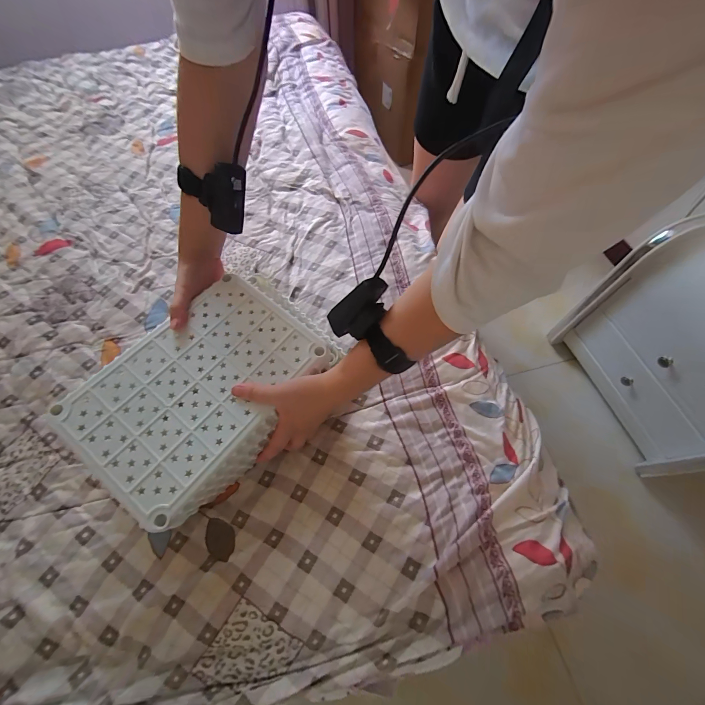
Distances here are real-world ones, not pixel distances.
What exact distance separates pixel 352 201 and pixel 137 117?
66.9cm

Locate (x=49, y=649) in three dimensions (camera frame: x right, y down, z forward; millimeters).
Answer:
(-348, 342, 354)

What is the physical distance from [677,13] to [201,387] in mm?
431

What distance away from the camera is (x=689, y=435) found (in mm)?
682

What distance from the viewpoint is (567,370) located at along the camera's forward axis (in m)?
1.01

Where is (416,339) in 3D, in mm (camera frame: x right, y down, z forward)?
(59, -12, 285)

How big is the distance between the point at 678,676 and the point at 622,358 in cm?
70.0

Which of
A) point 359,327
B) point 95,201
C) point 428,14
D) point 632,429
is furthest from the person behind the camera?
point 428,14

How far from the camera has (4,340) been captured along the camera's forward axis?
521 mm

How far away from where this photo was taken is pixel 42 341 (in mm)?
518

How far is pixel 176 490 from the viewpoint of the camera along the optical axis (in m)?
0.33

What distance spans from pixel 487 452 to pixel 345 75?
1.06m

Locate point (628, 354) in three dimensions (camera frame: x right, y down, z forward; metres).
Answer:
(0.693, 0.004, 0.773)

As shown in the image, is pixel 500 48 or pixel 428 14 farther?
pixel 428 14

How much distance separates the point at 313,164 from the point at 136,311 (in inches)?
18.25

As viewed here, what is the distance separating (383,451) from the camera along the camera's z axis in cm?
41.0

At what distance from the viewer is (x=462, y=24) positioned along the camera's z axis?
0.38 m

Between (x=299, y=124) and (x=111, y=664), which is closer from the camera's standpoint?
(x=111, y=664)

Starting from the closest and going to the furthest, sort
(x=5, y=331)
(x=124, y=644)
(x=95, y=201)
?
(x=124, y=644) → (x=5, y=331) → (x=95, y=201)

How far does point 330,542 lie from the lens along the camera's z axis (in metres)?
0.37

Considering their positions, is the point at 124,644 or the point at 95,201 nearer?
the point at 124,644

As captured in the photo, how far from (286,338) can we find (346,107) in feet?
2.32

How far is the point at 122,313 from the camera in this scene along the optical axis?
53.2 centimetres
